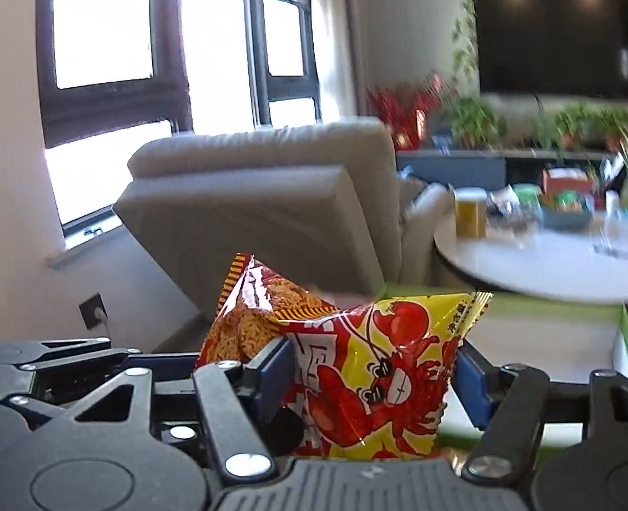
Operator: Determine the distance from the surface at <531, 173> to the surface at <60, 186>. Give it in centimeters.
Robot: 229.9
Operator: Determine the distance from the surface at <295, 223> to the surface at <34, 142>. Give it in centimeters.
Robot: 78.7
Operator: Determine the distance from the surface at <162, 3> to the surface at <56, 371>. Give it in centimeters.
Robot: 156.2
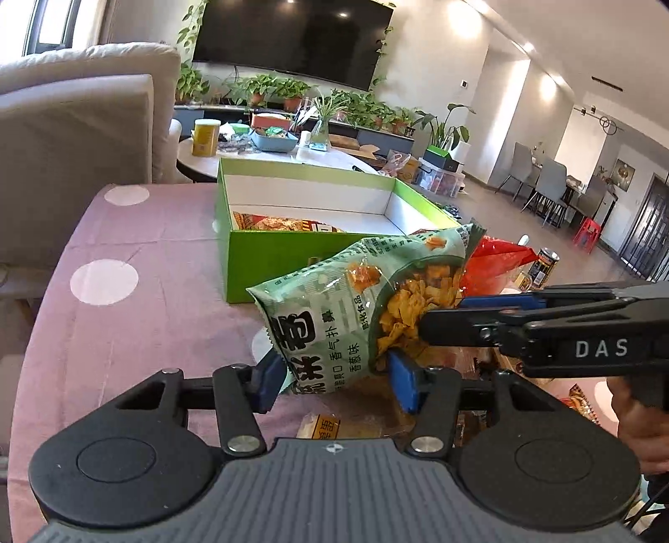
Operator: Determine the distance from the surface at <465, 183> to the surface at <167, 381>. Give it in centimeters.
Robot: 431.8
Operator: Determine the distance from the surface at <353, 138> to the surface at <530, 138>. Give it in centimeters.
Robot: 318.1
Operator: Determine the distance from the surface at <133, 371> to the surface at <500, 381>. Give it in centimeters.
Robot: 20.5
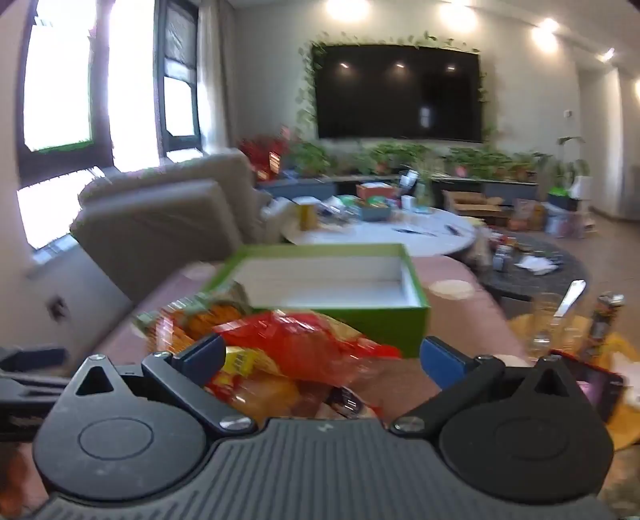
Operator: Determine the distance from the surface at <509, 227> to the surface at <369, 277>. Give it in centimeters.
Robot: 235.3
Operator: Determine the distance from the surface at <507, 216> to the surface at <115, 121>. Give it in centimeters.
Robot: 297.9
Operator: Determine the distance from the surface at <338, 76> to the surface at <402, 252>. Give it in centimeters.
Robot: 238.2
